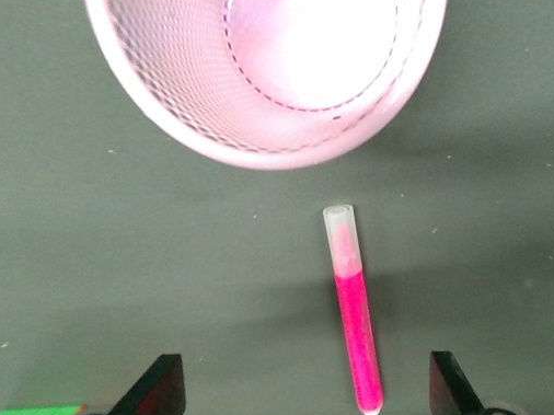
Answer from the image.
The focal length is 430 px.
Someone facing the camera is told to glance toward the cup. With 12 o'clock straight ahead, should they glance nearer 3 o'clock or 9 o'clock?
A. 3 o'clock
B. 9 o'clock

A

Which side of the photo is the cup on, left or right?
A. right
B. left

B

